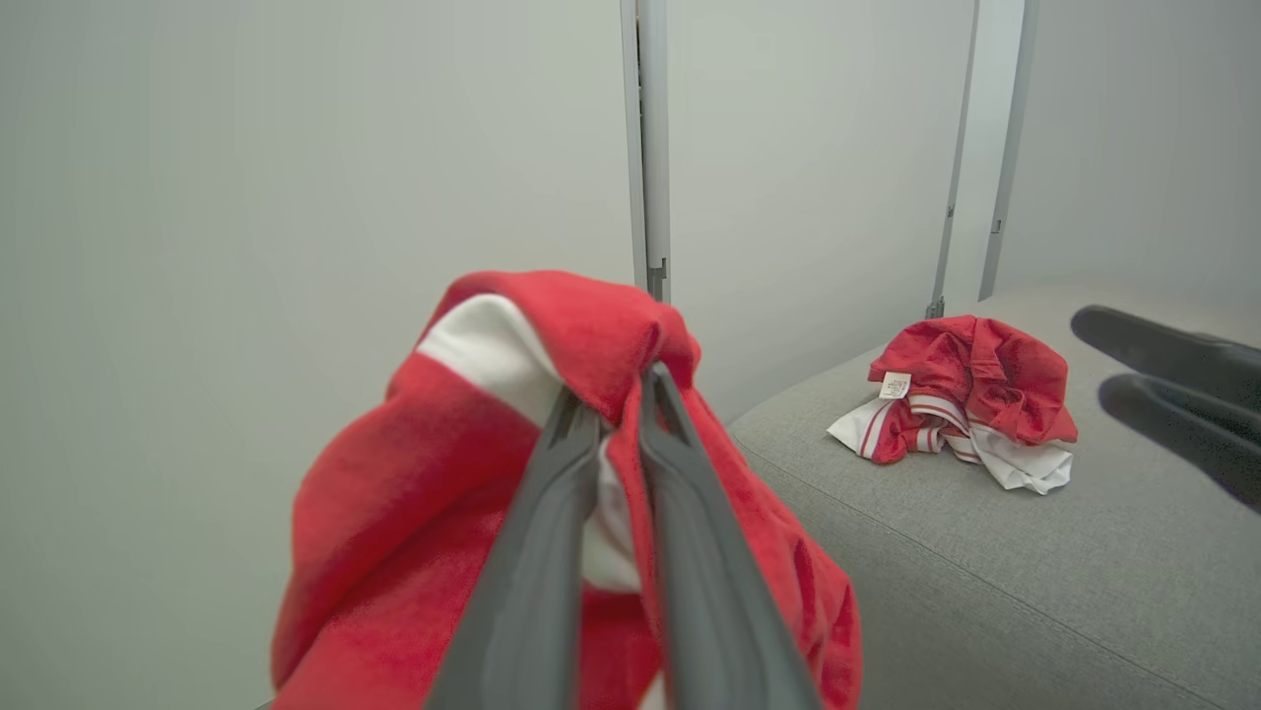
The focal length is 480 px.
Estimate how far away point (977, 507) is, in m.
0.403
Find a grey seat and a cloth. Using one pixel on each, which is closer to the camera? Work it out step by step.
Grey seat: at (1066, 600), depth ≈ 32.6 cm
Cloth: at (982, 410), depth ≈ 42.9 cm
Comparison: 32.6 < 42.9
Closer: grey seat
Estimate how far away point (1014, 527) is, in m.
0.380
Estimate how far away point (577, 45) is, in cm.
60.2
